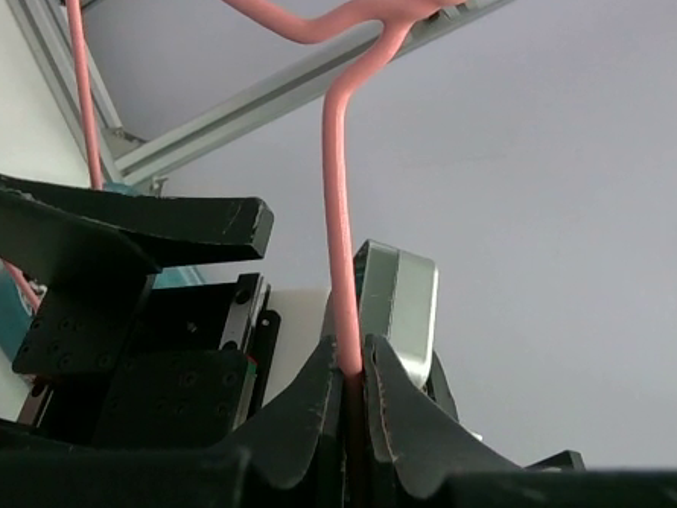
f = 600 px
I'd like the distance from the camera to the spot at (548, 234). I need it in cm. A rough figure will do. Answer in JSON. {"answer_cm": 75}
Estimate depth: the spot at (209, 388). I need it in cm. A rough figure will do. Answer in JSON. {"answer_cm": 18}
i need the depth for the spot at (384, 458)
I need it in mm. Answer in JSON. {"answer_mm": 73}
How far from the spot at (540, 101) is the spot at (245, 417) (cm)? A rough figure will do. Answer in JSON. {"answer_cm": 65}
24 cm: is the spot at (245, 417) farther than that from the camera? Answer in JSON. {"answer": false}
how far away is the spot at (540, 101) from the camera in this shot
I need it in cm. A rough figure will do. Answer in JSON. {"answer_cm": 72}
